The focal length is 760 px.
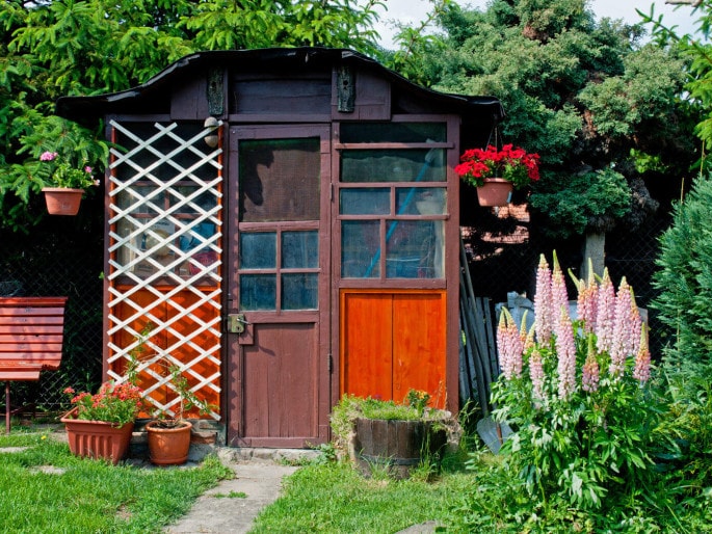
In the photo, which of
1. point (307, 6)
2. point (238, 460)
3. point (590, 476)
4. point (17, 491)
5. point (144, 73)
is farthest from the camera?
point (307, 6)

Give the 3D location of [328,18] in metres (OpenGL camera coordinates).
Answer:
(-0.31, 2.89, -8.89)

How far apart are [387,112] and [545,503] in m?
3.68

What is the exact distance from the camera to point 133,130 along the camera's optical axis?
269 inches

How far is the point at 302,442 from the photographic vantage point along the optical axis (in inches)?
260

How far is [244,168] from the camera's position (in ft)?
22.0

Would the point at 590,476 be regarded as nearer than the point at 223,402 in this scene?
Yes

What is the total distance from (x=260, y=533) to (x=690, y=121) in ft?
22.1

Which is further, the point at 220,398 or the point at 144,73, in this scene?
the point at 144,73

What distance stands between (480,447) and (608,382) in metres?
3.10

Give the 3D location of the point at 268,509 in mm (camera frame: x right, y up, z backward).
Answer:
(-570, -1584, -4983)

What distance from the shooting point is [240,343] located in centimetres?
662

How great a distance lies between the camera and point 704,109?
8.42 metres

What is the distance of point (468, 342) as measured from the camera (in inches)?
303

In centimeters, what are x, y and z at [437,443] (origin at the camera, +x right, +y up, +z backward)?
(61, -133, -580)

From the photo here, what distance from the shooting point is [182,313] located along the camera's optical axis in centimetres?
660

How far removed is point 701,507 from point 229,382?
3.84 metres

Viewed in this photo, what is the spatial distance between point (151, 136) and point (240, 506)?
134 inches

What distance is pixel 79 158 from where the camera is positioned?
6749 millimetres

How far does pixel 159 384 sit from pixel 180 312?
25.6 inches

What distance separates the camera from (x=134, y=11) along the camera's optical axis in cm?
843

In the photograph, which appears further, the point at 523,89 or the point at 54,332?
the point at 523,89

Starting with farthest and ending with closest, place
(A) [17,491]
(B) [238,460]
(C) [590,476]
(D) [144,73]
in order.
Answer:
(D) [144,73] > (B) [238,460] > (A) [17,491] > (C) [590,476]
